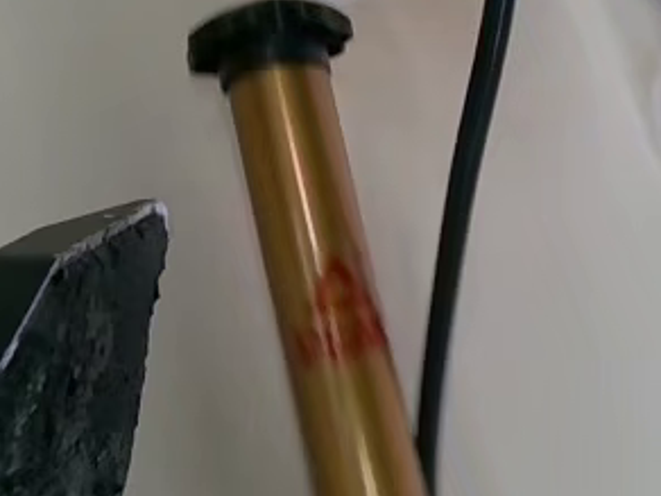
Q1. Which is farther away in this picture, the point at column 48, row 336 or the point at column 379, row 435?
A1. point at column 379, row 435

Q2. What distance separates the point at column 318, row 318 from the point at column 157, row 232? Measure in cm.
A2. 8.7

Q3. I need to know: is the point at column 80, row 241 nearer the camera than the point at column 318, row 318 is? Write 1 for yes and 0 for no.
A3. 1

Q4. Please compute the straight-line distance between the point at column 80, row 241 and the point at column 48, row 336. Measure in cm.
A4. 1.1

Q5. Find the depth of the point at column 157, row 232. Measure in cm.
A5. 10.1

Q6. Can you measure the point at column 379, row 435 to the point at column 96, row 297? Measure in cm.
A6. 11.3

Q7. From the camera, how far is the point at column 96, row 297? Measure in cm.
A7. 8.2

